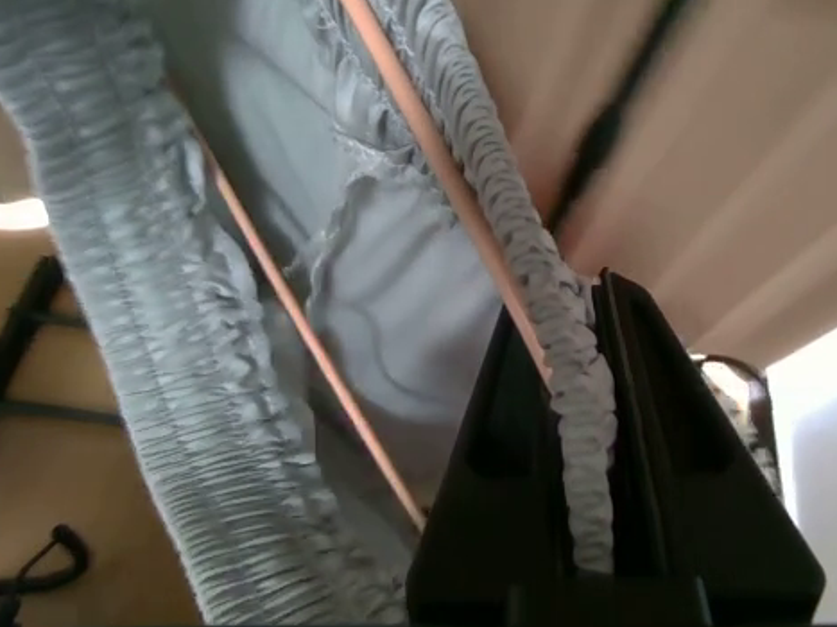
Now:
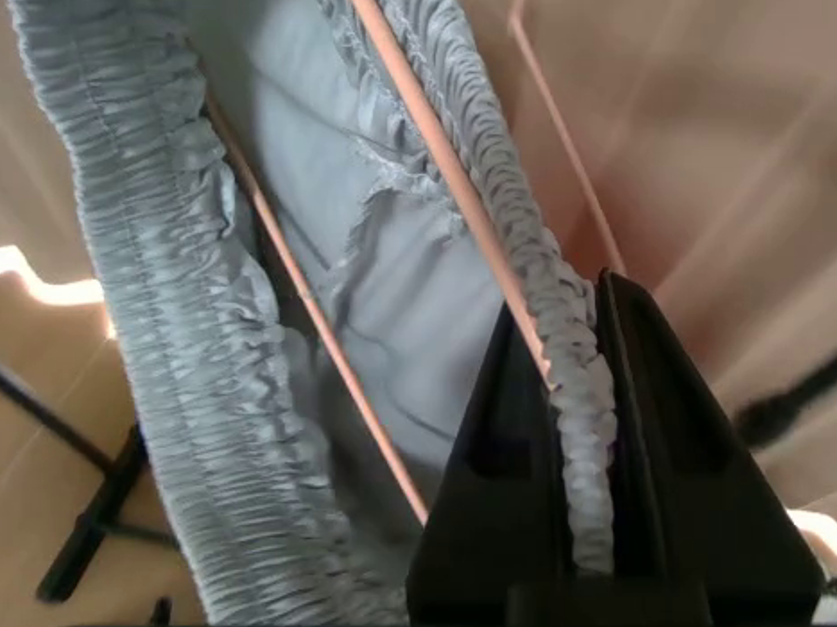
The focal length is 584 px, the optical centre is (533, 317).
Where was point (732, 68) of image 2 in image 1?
out of view
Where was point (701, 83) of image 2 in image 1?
out of view
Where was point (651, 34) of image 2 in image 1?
out of view
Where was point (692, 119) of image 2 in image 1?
out of view
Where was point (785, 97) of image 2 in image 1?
out of view
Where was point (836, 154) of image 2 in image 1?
out of view
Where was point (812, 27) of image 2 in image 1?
out of view
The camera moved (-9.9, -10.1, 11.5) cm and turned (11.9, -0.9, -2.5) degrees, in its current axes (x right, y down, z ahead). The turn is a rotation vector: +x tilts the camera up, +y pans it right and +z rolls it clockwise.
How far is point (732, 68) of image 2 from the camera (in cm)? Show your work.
Same point in image 1: out of view, so can't triangulate
Depth by eye ≈ 51.4 cm
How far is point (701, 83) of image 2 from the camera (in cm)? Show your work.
Same point in image 1: out of view, so can't triangulate
Depth by eye ≈ 52.7 cm
